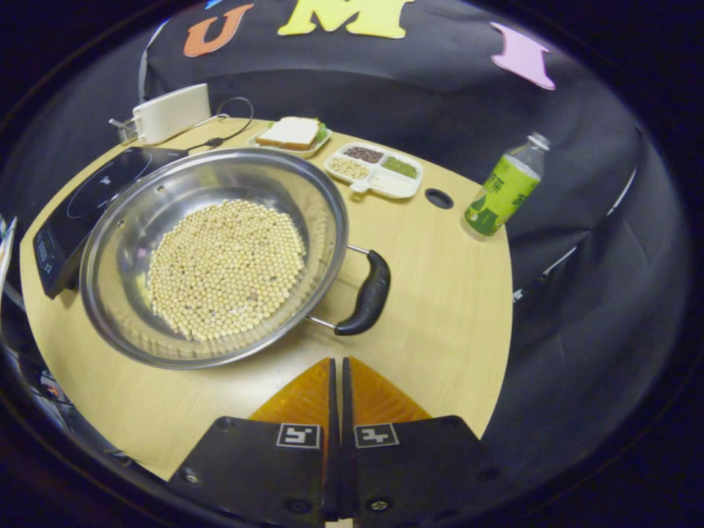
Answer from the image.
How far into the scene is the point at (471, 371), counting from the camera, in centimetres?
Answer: 21.3 cm.
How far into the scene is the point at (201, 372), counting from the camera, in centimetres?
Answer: 16.5 cm.
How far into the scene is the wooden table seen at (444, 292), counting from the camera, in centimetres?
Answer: 27.0 cm.
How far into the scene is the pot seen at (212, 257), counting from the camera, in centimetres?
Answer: 21.0 cm.
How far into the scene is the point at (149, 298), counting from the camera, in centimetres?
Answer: 16.9 cm.
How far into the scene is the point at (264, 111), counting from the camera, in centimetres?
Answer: 55.0 cm.
